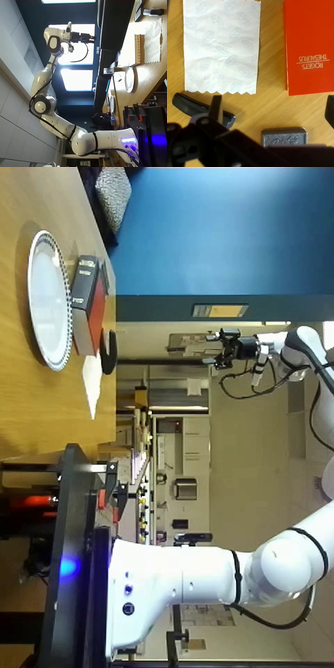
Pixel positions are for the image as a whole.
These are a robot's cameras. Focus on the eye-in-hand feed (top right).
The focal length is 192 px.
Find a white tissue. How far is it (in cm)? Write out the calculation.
Location: (221, 43)
Edges: (183, 43), (259, 46)
Span in pixels = √((259 − 183)² + (46 − 43)²) = 76 px
True span ≈ 19.5 cm
Distance = focal length × true span ÷ span in pixels = 192 × 19.5 ÷ 76 = 49.3 cm
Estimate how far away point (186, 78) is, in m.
0.508
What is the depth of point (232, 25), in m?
0.490
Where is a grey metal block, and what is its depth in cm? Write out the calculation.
Location: (284, 136)
Edges: (260, 138), (307, 135)
Span in pixels = √((307 − 260)² + (138 − 135)²) = 47 px
True span ≈ 13.2 cm
Distance = focal length × true span ÷ span in pixels = 192 × 13.2 ÷ 47 = 53.9 cm
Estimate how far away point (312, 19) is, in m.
0.458
